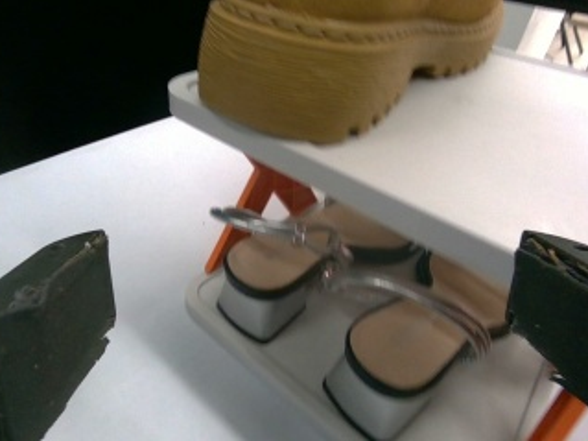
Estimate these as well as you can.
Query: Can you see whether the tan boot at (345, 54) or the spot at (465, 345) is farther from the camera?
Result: the spot at (465, 345)
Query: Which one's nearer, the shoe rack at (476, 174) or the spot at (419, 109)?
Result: I'd say the shoe rack at (476, 174).
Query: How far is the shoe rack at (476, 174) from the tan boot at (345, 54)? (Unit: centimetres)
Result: Around 7.0 cm.
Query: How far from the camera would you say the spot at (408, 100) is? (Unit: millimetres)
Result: The camera is 224 mm from the spot at (408, 100).
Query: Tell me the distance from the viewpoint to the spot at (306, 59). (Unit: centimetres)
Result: Maybe 14.7 cm.
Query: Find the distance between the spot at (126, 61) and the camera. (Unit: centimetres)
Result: Somewhere near 119.5 cm.
